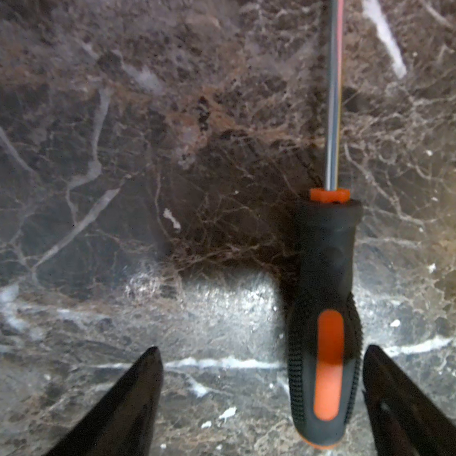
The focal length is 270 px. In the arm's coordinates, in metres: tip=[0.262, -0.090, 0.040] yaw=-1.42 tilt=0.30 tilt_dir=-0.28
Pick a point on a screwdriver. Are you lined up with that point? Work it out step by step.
Screwdriver: pixel (325, 272)
Where the gripper would land: (250, 311)
Error right in the image ~ 0.025 m
Error up in the image ~ 0.026 m
Image right, in the arm's axes = (cos(yaw), sin(yaw)) = (cos(-1.42), sin(-1.42)) = (0.150, -0.989)
Image up, in the arm's axes = (-sin(yaw), cos(yaw)) = (0.989, 0.150)
Move = error right * image right + error up * image up = 0.025 * (0.150, -0.989) + 0.026 * (0.989, 0.150) = (0.029, -0.021) m
Target = tip + move = (0.262, -0.090) + (0.029, -0.021) = (0.291, -0.111) m
Length of the move = sqrt(0.029**2 + (-0.021)**2) = 0.036 m
Lined up (within 0.02 m)? 0.036 >= 0.02, so no
